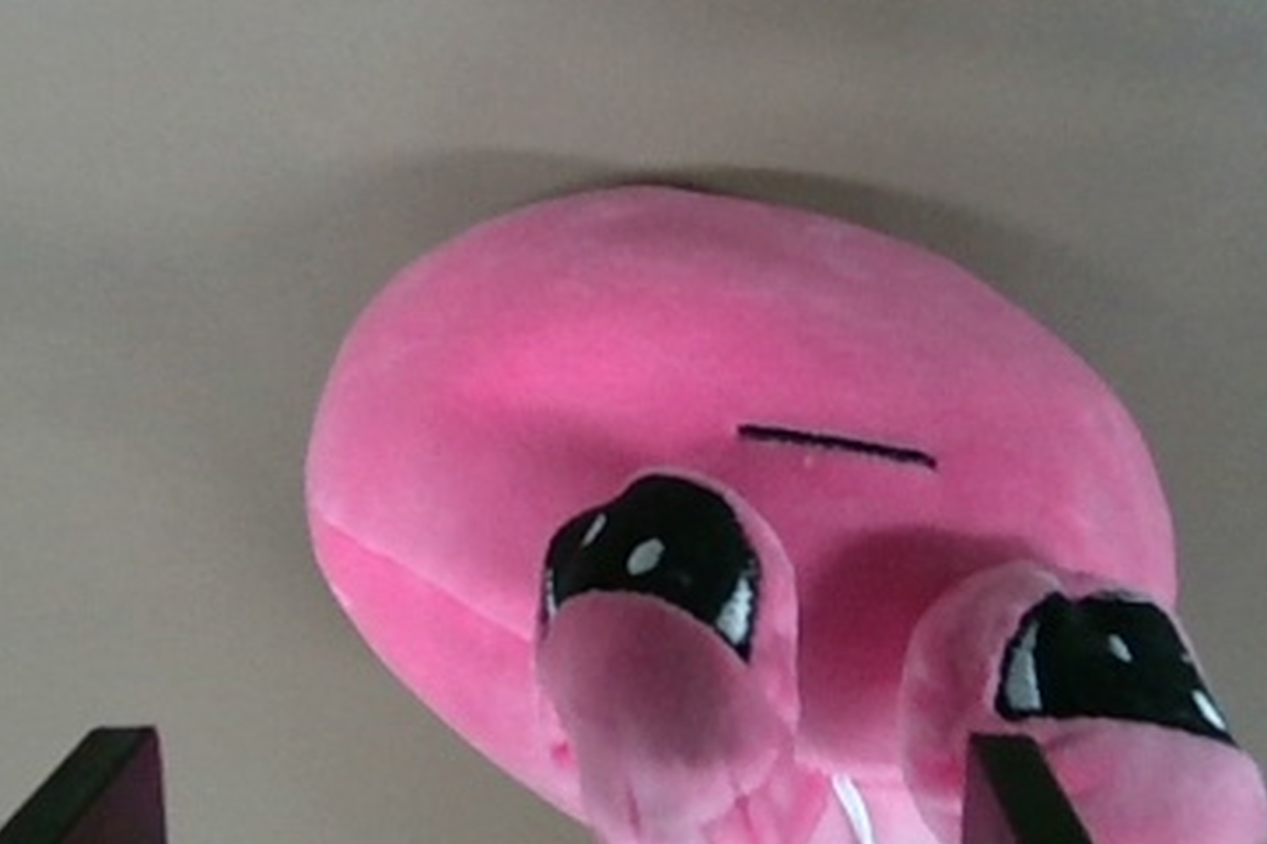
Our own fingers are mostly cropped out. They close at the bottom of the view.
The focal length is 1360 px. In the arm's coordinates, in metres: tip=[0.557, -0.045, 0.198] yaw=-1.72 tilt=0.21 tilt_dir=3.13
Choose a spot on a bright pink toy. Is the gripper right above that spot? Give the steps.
Bright pink toy: pixel (712, 495)
Where the gripper would land: (569, 646)
Gap right in the picture ≈ 0.023 m
Gap up in the picture ≈ 0.014 m
Picture right, in the arm's axes = (cos(yaw), sin(yaw)) = (cos(-1.72), sin(-1.72)) = (-0.149, -0.989)
Picture up, in the arm's axes = (-sin(yaw), cos(yaw)) = (0.989, -0.149)
Move = gap right × picture right + gap up × picture up = 0.023 × (-0.149, -0.989) + 0.014 × (0.989, -0.149) = (0.010, -0.025) m
Goal = tip + move = (0.557, -0.045) + (0.010, -0.025) = (0.567, -0.070) m
Distance to move = √(0.010² + (-0.025)²) = 0.027 m
Lined up (within 0.02 m)? 0.027 ≥ 0.02, so no
